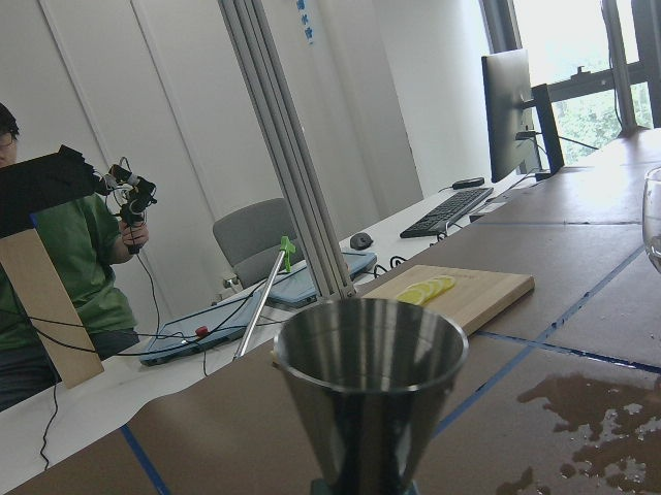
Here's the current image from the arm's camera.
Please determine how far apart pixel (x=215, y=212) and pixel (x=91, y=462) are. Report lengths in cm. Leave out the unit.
220.5
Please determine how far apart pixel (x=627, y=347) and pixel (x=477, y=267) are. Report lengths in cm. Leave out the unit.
34.4
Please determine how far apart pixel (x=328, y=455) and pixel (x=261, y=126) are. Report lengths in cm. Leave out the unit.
67.7
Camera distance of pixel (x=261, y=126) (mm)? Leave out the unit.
773
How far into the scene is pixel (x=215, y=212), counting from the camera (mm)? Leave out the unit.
2732
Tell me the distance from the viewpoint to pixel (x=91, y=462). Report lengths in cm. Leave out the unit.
61.0
